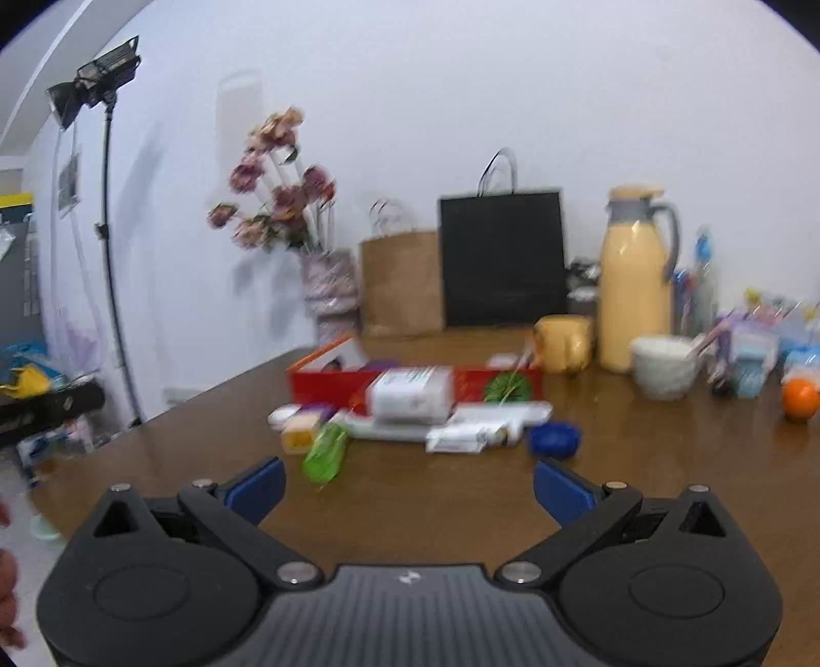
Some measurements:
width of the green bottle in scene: 3 centimetres.
